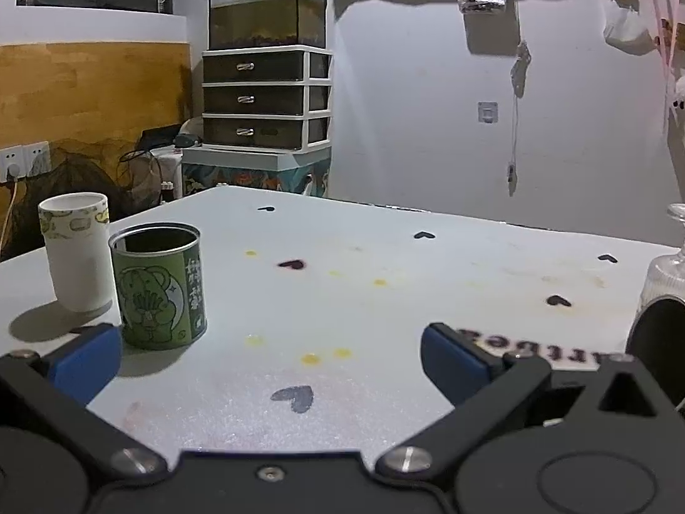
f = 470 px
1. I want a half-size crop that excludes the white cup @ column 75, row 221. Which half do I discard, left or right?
left
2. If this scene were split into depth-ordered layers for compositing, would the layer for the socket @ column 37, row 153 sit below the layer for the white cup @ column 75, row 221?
yes
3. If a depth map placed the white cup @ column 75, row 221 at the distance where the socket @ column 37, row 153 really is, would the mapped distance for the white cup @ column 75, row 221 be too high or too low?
too high
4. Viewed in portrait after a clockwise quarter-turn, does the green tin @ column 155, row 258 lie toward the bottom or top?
top
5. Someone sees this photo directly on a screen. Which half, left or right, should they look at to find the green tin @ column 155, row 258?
left
